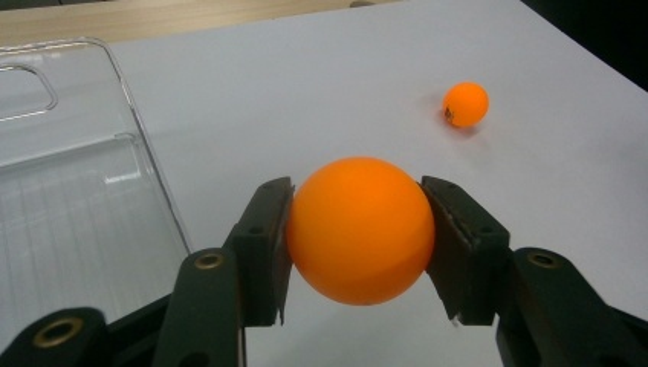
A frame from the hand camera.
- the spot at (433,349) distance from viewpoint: 20.1 centimeters
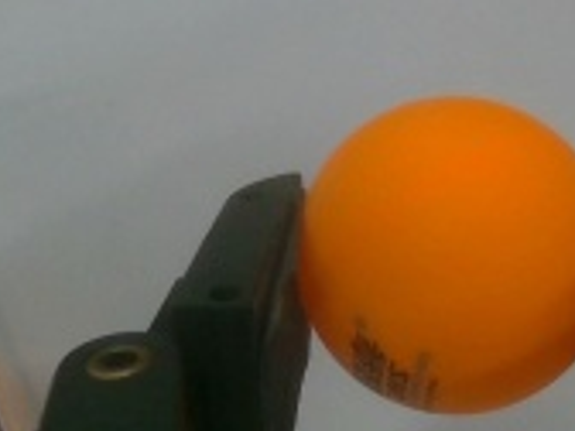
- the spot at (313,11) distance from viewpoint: 27.2 centimeters
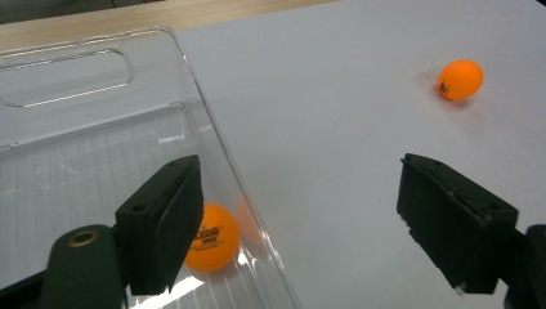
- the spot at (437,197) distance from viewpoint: 7.7 centimeters
